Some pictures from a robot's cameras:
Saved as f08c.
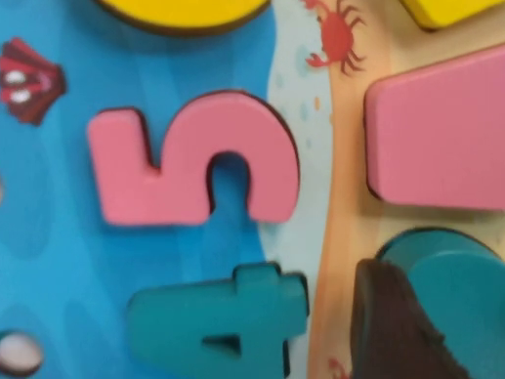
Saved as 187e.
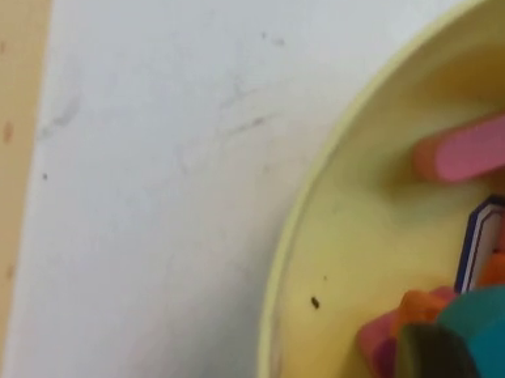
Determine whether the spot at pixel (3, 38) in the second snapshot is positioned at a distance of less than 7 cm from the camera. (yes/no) No.
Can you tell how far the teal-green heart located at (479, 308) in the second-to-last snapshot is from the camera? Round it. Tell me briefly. Around 11 cm.
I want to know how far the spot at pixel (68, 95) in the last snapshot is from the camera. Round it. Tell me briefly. Roughly 16 cm from the viewpoint.
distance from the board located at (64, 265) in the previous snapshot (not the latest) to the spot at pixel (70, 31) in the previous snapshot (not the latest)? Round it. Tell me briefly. About 5 cm.
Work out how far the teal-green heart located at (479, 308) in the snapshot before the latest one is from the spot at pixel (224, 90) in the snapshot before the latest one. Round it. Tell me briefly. Roughly 6 cm in a straight line.
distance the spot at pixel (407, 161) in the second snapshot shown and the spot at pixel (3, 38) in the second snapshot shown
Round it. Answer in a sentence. It comes to 8 cm.
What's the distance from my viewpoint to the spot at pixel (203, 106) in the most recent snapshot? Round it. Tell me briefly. Estimated at 16 cm.
